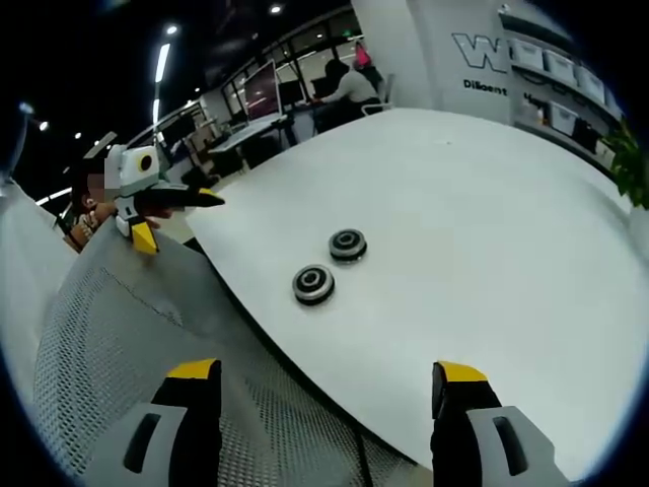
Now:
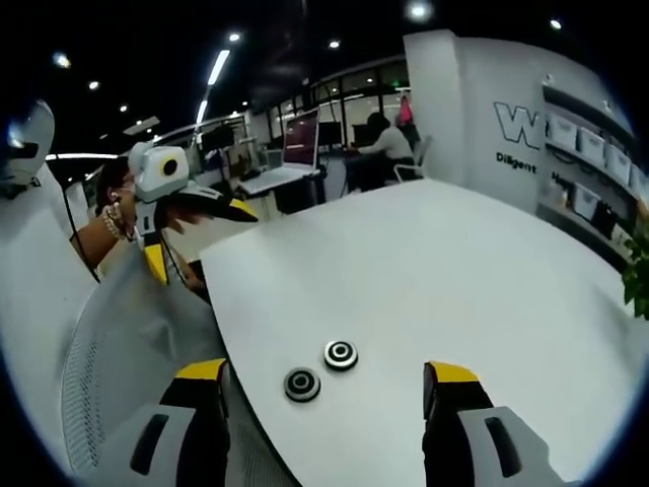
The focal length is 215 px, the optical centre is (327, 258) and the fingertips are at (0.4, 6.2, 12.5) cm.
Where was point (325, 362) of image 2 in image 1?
[331, 256]
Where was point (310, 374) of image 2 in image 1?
[320, 269]
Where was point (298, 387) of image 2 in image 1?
[308, 284]
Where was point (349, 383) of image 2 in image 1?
[360, 277]
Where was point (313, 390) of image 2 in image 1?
[325, 286]
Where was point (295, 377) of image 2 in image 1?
[304, 276]
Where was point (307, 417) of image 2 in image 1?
[322, 323]
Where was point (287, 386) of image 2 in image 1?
[296, 286]
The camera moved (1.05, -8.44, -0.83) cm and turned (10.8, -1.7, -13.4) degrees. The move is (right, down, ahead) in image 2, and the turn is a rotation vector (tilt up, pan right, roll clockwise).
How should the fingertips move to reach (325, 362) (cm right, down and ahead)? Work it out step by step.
Same point in image 1: (331, 256)
Lens distortion: too large to triangulate
Depth by eye ≈ 24.8 cm
Right of the camera ≈ -0.3 cm
Down from the camera ≈ 13.2 cm
Offset = (right, down, depth) - fingertips = (-0.3, 13.2, 24.8) - (0.4, 6.2, 12.5) = (-0.7, 7.0, 12.3) cm
Is that point where the fingertips would close? no
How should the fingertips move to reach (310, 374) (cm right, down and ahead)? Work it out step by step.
Same point in image 1: (320, 269)
Lens distortion: too large to triangulate
Depth by eye ≈ 22.3 cm
Right of the camera ≈ -1.9 cm
Down from the camera ≈ 13.6 cm
Offset = (right, down, depth) - fingertips = (-1.9, 13.6, 22.3) - (0.4, 6.2, 12.5) = (-2.3, 7.4, 9.8) cm
Is that point where the fingertips would close? no
